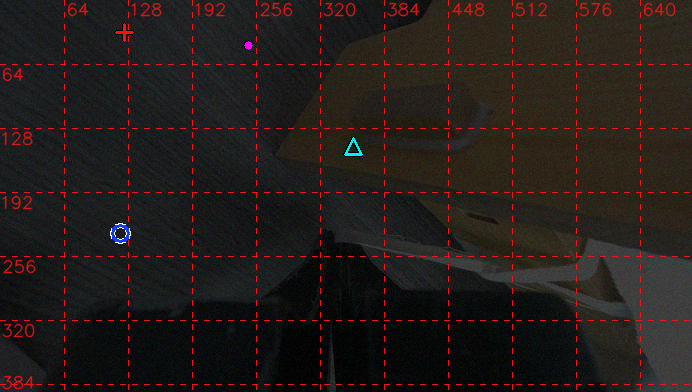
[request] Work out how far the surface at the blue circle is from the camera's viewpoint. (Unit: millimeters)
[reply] 122 millimeters.
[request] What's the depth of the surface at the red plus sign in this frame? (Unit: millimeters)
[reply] 113 millimeters.
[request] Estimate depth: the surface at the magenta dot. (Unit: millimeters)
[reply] 136 millimeters.
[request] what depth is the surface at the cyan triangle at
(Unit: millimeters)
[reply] 108 millimeters.
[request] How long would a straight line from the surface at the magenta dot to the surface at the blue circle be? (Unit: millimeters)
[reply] 84 millimeters.
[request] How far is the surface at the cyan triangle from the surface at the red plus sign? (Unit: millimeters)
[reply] 84 millimeters.
